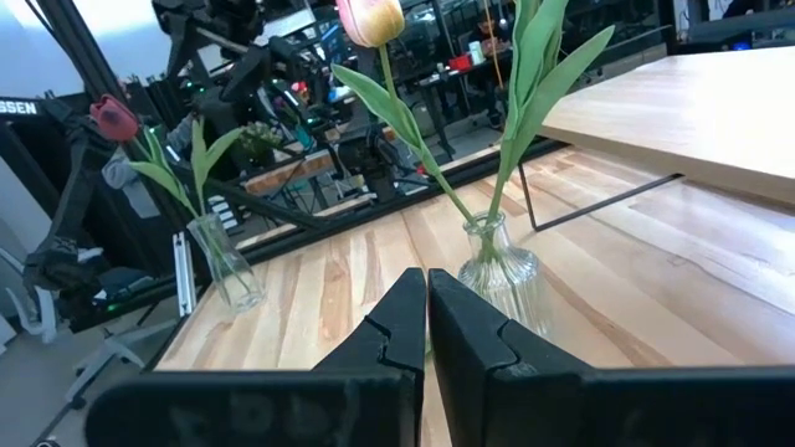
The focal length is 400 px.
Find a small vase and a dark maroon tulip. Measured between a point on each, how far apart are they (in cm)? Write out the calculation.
Small vase: at (230, 273), depth ≈ 56.8 cm
Dark maroon tulip: at (114, 118), depth ≈ 40.3 cm
Gap in the image plane ≈ 18.5 cm
Depth gap = 56.8 - 40.3 = 16.5 cm
Distance = √(gap in the image plane² + depth gap²) = √(18.5² + 16.5²) = 24.8 cm
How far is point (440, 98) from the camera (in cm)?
437.6
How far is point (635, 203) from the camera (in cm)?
47.5
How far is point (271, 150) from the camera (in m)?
1.888
